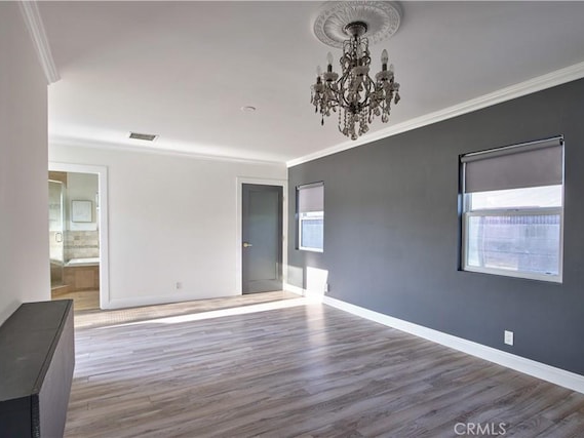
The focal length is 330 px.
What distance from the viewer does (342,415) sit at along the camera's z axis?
7.56 feet

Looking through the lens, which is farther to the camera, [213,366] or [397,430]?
[213,366]

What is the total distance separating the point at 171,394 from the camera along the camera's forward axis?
2.62 metres

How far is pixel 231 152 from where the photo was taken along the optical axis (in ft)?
18.6

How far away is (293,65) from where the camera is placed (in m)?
2.56

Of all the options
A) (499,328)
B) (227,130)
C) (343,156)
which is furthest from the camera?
(343,156)

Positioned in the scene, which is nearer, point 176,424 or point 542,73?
point 176,424

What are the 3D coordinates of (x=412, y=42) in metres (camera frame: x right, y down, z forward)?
(0.81, -1.19, 2.22)

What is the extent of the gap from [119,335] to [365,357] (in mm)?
2833

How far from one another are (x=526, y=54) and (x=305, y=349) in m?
3.22

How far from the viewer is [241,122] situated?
3992mm

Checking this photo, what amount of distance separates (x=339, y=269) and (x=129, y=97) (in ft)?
11.8

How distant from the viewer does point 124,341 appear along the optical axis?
3.79m

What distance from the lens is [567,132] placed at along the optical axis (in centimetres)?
264

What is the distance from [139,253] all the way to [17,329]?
13.5ft

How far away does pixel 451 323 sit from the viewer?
3.52 m

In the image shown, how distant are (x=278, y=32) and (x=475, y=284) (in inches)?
115

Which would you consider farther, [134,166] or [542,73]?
[134,166]

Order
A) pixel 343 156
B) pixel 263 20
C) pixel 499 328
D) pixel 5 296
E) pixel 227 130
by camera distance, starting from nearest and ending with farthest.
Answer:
pixel 5 296
pixel 263 20
pixel 499 328
pixel 227 130
pixel 343 156

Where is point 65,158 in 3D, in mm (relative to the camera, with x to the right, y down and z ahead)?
(-3288, -878, 4932)

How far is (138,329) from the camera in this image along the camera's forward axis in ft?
13.8

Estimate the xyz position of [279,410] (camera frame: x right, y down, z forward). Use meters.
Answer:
(-0.09, 1.37, 2.38)

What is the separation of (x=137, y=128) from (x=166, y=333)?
2.59 metres
